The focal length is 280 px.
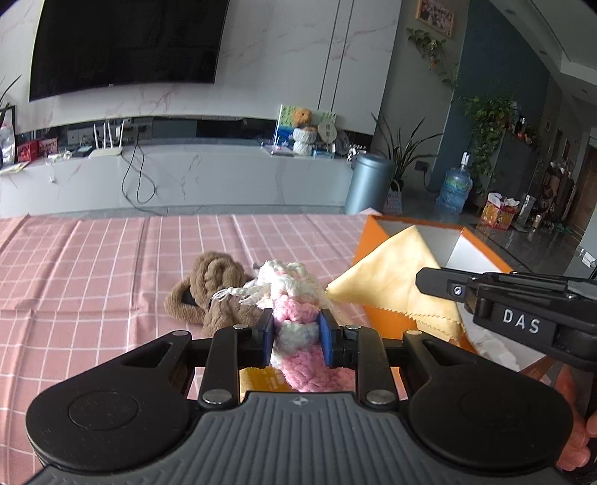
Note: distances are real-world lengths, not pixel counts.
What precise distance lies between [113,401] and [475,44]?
301.4 centimetres

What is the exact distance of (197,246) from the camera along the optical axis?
1.519ft

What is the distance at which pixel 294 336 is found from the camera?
0.417 feet

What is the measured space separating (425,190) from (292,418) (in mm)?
2678

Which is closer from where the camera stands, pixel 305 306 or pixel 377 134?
pixel 305 306

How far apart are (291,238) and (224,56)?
54.71 inches

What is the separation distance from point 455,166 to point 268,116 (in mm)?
1888

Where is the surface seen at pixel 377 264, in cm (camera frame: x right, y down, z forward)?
(5.6, 1.0, 19.3)

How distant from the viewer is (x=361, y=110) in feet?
5.764

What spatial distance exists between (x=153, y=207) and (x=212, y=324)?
4.536 feet

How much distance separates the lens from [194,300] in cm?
30.5

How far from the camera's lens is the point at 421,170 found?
7.364ft

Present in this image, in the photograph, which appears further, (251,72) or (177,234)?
(251,72)

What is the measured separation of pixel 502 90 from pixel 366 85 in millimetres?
1822

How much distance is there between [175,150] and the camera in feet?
4.428

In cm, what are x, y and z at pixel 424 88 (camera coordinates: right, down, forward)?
(101.0, -130.5, 180.7)

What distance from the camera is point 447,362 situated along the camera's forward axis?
3.07 inches

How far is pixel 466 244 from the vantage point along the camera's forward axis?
430 mm

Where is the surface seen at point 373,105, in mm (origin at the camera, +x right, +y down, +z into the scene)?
(530, -1033, 1759)

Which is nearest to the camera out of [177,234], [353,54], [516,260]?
[177,234]

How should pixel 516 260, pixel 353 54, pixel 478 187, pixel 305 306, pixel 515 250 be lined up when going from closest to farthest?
pixel 305 306, pixel 353 54, pixel 516 260, pixel 515 250, pixel 478 187

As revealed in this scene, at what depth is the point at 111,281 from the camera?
34.5 cm

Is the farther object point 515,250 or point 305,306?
point 515,250
